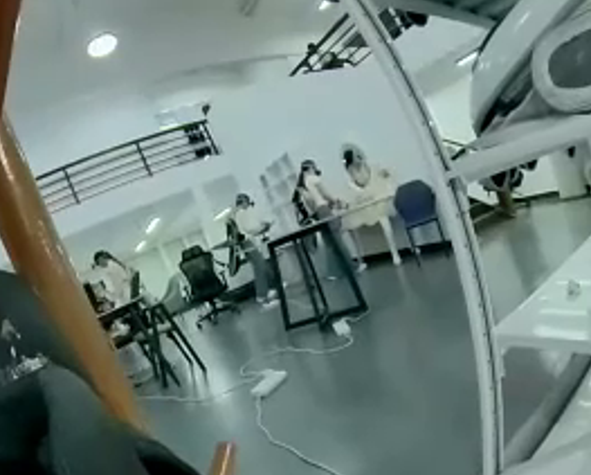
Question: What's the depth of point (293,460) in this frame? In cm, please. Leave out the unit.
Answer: 105.1

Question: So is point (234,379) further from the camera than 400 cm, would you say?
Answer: No

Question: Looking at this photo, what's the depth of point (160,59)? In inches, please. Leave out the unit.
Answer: 236.8

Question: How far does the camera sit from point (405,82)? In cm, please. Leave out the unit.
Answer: 71.7

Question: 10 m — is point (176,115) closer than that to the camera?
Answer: Yes

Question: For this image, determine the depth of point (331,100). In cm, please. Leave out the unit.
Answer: 477.4

